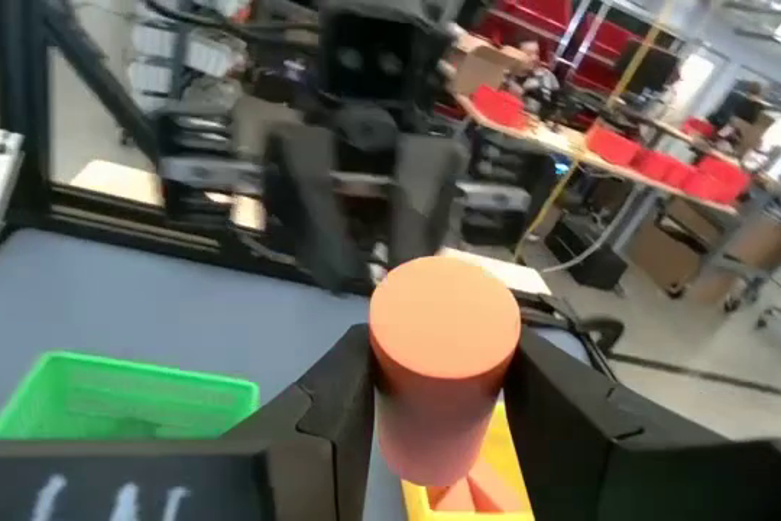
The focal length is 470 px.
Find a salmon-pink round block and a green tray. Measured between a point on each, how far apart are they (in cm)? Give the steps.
Salmon-pink round block: at (443, 313), depth ~ 8.8 cm
Green tray: at (87, 397), depth ~ 34.2 cm
Difference in the image plane ~ 24.8 cm
Depth difference = 34.2 - 8.8 = 25.4 cm
Distance = sqrt(difference in the image plane**2 + depth difference**2) = sqrt(24.8**2 + 25.4**2) = 35.5 cm
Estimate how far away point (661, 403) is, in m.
2.20
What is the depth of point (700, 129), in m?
3.46
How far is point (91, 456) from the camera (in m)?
0.04
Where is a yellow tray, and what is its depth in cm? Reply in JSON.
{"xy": [498, 450], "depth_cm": 45.5}
